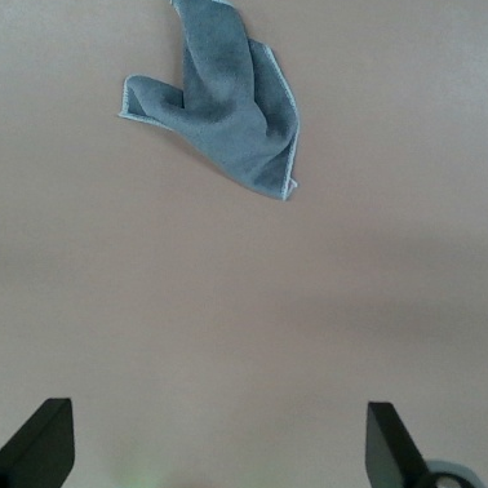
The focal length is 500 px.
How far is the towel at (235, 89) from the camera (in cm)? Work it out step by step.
Physical span ≈ 13.4 cm
Opposite edges: (200, 151), (261, 44)
Apparent span = √((261 − 200)² + (151 − 44)²) = 123 px
Distance = focal length × physical span ÷ apparent span = 500 × 13.4 ÷ 123 = 54.5 cm
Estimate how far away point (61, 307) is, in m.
0.615
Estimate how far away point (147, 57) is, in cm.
54.2
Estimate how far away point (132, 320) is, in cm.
62.2
